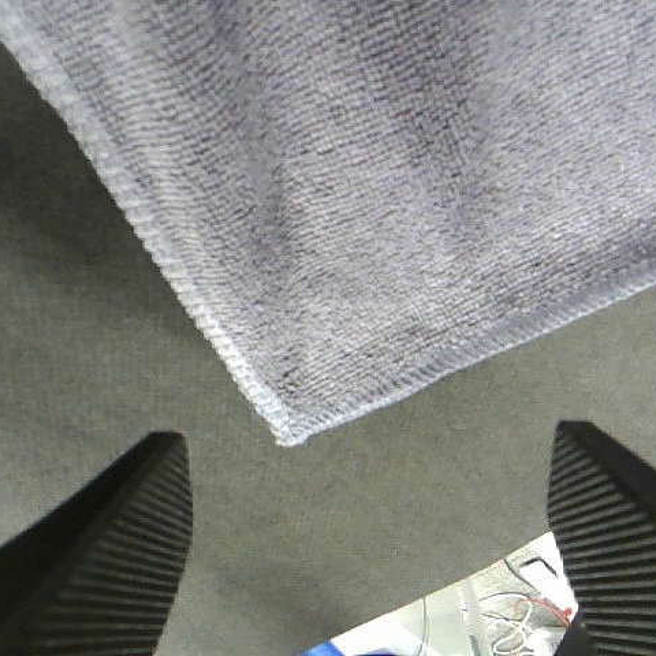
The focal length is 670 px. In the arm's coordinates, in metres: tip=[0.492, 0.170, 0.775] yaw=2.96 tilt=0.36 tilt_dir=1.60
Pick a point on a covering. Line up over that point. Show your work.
Covering: at (299, 308)
Going straight down, the gripper lands at: (349, 320)
Gap right in the picture ≈ -0.011 m
Gap up in the picture ≈ 0.003 m
Picture right, in the arm's axes = (cos(yaw), sin(yaw)) = (cos(2.96), sin(2.96)) = (-0.984, 0.181)
Picture up, in the arm's axes = (-sin(yaw), cos(yaw)) = (-0.181, -0.984)
Move = gap right × picture right + gap up × picture up = -0.011 × (-0.984, 0.181) + 0.003 × (-0.181, -0.984) = (0.010, -0.005) m
Goal = tip + move = (0.492, 0.170) + (0.010, -0.005) = (0.502, 0.165) m
Length of the move = √(0.010² + (-0.005)²) = 0.011 m
Lined up before moving (within 0.02 m)? 0.011 < 0.02, so yes
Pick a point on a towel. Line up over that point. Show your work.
Towel: at (450, 179)
Going straight down, the gripper lands at: (349, 320)
Gap right in the picture ≈ 0.020 m
Gap up in the picture ≈ 0.034 m
Picture right, in the arm's axes = (cos(yaw), sin(yaw)) = (cos(2.96), sin(2.96)) = (-0.984, 0.181)
Picture up, in the arm's axes = (-sin(yaw), cos(yaw)) = (-0.181, -0.984)
Move = gap right × picture right + gap up × picture up = 0.020 × (-0.984, 0.181) + 0.034 × (-0.181, -0.984) = (-0.026, -0.030) m
Goal = tip + move = (0.492, 0.170) + (-0.026, -0.030) = (0.466, 0.140) m
Length of the move = √((-0.026)² + (-0.030)²) = 0.040 m
Lined up before moving (within 0.02 m)? 0.040 ≥ 0.02, so no
